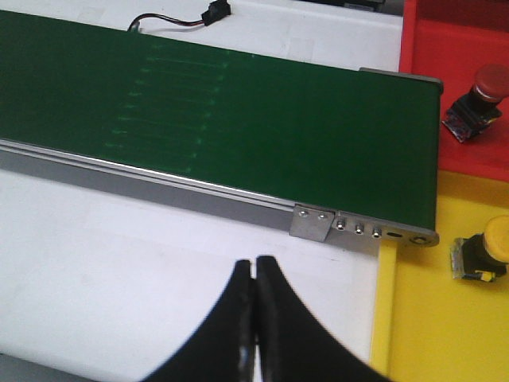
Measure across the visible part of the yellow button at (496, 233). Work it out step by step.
Physical span ~ 3.2 cm
Endpoints: (496, 217), (496, 259)
Span in pixels = 259 - 217 = 42 px
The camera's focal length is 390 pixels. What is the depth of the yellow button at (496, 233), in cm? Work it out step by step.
Depth = focal length * physical span / span in pixels = 390 * 3.2 / 42 = 29.7 cm
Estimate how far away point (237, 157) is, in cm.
33.5
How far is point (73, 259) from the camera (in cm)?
37.0
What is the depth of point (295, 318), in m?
0.081
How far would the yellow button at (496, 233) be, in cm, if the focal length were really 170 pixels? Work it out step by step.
Depth = focal length * physical span / span in pixels = 170 * 3.2 / 42 = 13.0 cm
